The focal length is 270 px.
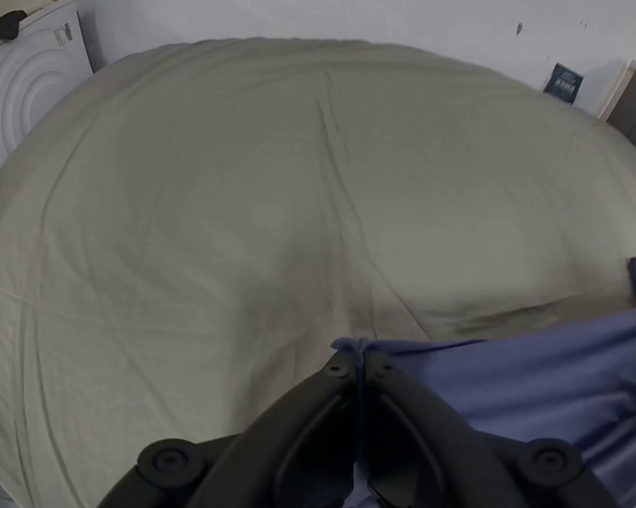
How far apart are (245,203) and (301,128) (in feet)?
0.477

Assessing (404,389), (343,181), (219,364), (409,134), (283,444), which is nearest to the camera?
(283,444)

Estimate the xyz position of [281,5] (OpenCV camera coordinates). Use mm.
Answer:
(-153, -773, 598)

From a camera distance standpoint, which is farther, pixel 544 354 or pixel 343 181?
pixel 343 181

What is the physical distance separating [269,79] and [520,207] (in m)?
0.468

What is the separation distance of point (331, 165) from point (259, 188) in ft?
0.282

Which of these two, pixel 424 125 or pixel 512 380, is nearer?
pixel 512 380

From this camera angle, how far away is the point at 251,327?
0.670ft

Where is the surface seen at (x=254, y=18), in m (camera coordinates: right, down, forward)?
(-0.243, -0.756, 0.636)

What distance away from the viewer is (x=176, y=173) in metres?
0.289

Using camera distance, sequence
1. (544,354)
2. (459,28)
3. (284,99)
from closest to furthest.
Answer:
(544,354) < (284,99) < (459,28)

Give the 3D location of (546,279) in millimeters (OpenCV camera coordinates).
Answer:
(246, 33, 219)

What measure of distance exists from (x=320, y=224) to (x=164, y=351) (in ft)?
0.587

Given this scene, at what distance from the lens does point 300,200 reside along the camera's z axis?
0.267 m

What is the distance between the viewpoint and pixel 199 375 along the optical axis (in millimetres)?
184

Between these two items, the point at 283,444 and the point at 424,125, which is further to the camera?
the point at 424,125

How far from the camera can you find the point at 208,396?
176 mm

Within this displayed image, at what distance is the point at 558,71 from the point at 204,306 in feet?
4.249

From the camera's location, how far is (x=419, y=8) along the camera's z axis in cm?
54.8

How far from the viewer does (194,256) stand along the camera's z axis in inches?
9.25

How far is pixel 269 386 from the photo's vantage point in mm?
181

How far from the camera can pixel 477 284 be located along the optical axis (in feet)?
0.719

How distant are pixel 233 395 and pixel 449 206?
276mm
